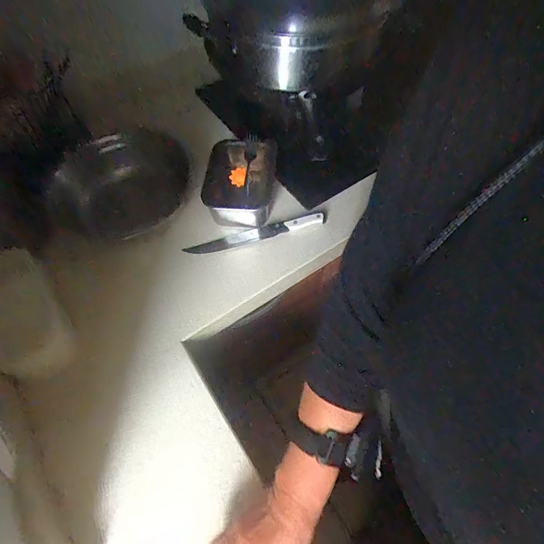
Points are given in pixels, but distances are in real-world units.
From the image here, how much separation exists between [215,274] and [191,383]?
0.181m

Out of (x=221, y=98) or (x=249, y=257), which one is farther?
(x=221, y=98)

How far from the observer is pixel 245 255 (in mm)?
615

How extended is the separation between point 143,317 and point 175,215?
17.4 centimetres

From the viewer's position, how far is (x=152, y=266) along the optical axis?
23.48 inches

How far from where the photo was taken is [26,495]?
440 mm

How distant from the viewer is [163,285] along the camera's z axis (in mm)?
592

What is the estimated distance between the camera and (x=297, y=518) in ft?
1.193

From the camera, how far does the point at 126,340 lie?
0.582 metres

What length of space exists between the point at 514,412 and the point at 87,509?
1.713 feet

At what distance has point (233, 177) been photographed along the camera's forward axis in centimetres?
61.6

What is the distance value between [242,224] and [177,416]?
324 mm

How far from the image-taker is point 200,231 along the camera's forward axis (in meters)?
0.616

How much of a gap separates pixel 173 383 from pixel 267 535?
237 millimetres

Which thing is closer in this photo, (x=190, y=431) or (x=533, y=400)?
(x=533, y=400)

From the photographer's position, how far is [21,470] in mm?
456

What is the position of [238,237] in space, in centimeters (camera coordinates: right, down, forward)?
(-6.0, -6.2, 63.7)

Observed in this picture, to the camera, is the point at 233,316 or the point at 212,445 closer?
the point at 212,445

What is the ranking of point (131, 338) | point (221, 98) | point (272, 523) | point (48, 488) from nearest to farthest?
point (272, 523) < point (48, 488) < point (131, 338) < point (221, 98)

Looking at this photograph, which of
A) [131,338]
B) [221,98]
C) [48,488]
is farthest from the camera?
[221,98]

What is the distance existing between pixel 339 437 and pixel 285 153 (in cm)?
47.7

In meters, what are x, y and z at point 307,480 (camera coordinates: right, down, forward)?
(0.037, 0.220, 0.378)

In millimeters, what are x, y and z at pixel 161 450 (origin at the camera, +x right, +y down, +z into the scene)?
(-148, 240, 482)
